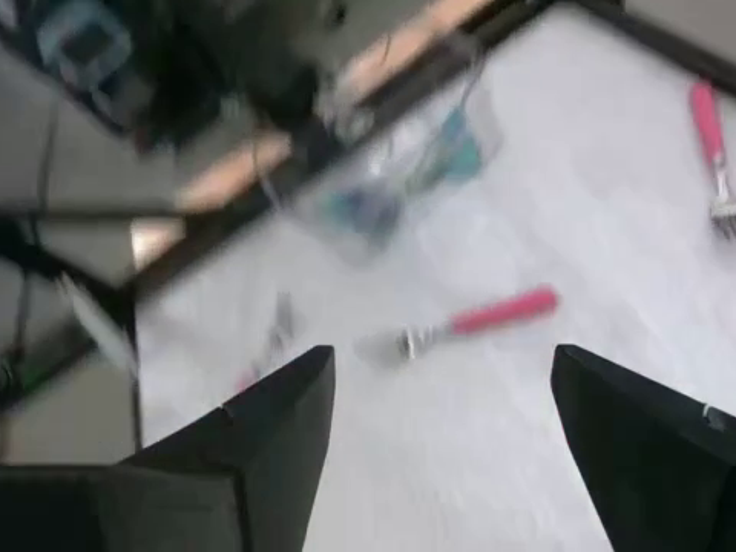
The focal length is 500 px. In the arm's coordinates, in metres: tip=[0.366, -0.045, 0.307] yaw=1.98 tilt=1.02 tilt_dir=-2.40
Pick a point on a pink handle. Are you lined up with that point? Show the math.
Pink handle: pixel (534, 304)
Spot straight below the gripper: (619, 524)
Gap right in the image ≈ -0.031 m
Gap up in the image ≈ 0.177 m
Image right, in the arm's axes = (cos(yaw), sin(yaw)) = (cos(1.98), sin(1.98)) = (-0.398, 0.917)
Image up, in the arm's axes = (-sin(yaw), cos(yaw)) = (-0.917, -0.398)
Move = gap right · image right + gap up · image up = -0.031 · (-0.398, 0.917) + 0.177 · (-0.917, -0.398) = (-0.150, -0.099) m
Target = tip + move = (0.366, -0.045) + (-0.150, -0.099) = (0.216, -0.144) m
Length of the move = √((-0.150)² + (-0.099)²) = 0.180 m
Lined up (within 0.02 m)? 0.180 ≥ 0.02, so no
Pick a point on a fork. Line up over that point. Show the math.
Fork: pixel (732, 215)
Spot straight below the gripper: (619, 524)
Gap right in the image ≈ 0.136 m
Gap up in the image ≈ 0.219 m
Image right, in the arm's axes = (cos(yaw), sin(yaw)) = (cos(1.98), sin(1.98)) = (-0.398, 0.917)
Image up, in the arm's axes = (-sin(yaw), cos(yaw)) = (-0.917, -0.398)
Move = gap right · image right + gap up · image up = 0.136 · (-0.398, 0.917) + 0.219 · (-0.917, -0.398) = (-0.255, 0.038) m
Target = tip + move = (0.366, -0.045) + (-0.255, 0.038) = (0.111, -0.007) m
Length of the move = √((-0.255)² + 0.038²) = 0.258 m
Lined up before moving (within 0.02 m)? 0.258 ≥ 0.02, so no
